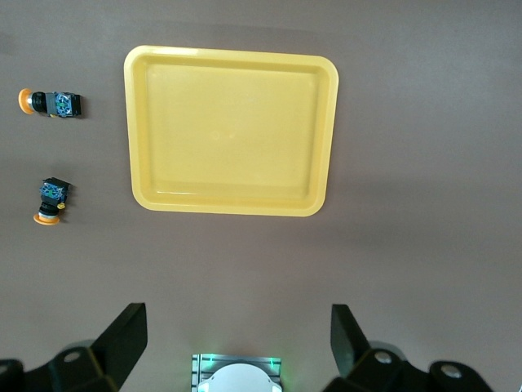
Q1. Compute the distance from the fingertips to the yellow tray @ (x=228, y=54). Measure in centimeters. Number only.
A1. 42

